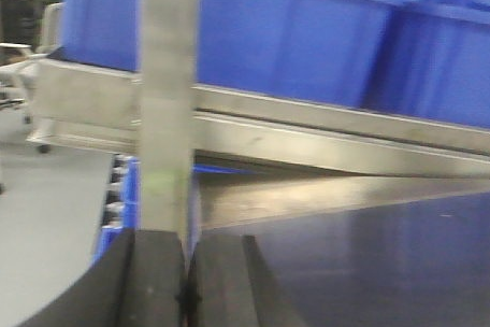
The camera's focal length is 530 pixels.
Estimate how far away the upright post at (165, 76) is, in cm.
58.8
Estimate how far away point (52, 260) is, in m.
1.925
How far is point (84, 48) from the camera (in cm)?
74.1
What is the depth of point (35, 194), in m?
2.499
